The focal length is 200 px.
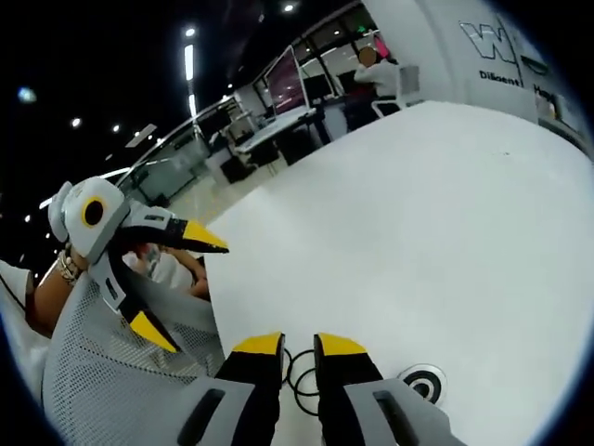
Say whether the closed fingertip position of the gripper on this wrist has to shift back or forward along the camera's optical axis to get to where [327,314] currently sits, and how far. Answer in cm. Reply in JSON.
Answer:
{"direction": "forward", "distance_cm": 5.0}

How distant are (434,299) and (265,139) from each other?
0.55 m

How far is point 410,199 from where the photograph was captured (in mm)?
240

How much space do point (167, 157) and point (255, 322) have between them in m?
5.54

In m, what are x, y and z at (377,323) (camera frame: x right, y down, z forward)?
(0.067, 0.076, 0.148)

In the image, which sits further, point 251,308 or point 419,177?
point 419,177

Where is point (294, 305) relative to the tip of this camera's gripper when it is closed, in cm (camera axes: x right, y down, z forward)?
(-0.9, 1.2, 7.4)

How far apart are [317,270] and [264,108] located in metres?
5.70

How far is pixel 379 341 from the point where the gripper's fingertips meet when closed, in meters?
0.07

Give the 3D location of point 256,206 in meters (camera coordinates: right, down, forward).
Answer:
(-0.094, -0.064, 0.420)

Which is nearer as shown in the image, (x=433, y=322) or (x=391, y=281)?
(x=433, y=322)

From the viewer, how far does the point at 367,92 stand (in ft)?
4.85

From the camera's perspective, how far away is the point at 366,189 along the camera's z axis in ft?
0.99

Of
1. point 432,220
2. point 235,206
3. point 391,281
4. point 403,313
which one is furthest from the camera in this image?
point 235,206

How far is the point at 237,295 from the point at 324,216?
0.17 metres

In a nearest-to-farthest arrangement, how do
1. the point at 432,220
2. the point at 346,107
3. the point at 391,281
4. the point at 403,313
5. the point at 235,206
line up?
the point at 403,313 → the point at 391,281 → the point at 432,220 → the point at 235,206 → the point at 346,107

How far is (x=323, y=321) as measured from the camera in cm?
17.2

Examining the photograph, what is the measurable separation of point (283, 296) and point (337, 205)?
0.16 m

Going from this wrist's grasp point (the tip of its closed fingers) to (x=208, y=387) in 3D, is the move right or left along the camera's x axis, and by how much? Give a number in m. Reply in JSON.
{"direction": "left", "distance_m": 0.035}

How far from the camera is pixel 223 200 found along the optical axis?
2995 mm

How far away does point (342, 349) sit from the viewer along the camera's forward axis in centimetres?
8.3

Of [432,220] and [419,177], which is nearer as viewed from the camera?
[432,220]

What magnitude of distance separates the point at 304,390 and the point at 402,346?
0.09 metres

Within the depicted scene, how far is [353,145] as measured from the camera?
1.557 ft

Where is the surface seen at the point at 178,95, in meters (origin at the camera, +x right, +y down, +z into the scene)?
(-2.581, -3.007, 2.777)

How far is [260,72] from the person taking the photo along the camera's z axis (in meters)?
3.77

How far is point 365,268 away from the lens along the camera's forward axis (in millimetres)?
196
